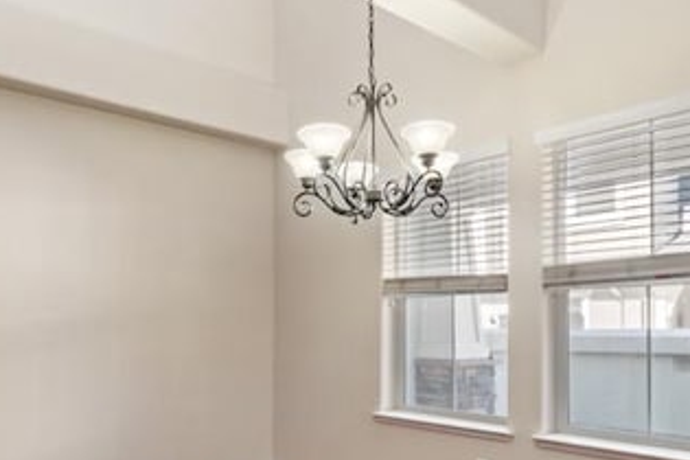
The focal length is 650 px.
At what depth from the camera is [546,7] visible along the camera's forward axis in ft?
11.2

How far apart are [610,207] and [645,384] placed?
2.80ft

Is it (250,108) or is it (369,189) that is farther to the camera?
(250,108)

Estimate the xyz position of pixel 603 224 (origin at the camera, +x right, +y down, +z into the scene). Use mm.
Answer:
(1233, -13, 3129)

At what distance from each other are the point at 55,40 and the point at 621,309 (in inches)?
133

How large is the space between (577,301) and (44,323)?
3000 millimetres

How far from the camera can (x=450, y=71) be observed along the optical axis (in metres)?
3.85

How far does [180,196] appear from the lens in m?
4.47

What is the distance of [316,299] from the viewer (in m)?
4.54

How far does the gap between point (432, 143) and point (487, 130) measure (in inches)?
45.5

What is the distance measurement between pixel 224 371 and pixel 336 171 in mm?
2249

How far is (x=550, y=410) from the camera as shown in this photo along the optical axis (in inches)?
127

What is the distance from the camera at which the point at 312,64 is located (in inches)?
184

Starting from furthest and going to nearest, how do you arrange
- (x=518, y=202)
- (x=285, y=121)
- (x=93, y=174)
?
(x=285, y=121) > (x=93, y=174) > (x=518, y=202)

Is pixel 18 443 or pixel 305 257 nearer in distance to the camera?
pixel 18 443

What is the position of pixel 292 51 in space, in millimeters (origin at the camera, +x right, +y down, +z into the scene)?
(-376, -1237, 4800)

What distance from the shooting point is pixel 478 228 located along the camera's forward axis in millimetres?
3719

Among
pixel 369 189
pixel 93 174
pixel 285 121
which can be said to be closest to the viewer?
pixel 369 189

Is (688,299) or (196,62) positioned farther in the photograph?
(196,62)

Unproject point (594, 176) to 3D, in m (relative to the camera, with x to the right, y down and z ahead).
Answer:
(1.20, -0.24, 3.20)

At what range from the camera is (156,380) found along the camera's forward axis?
420 centimetres

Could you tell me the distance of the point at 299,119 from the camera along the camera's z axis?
15.6ft

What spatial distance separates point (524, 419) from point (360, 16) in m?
2.71
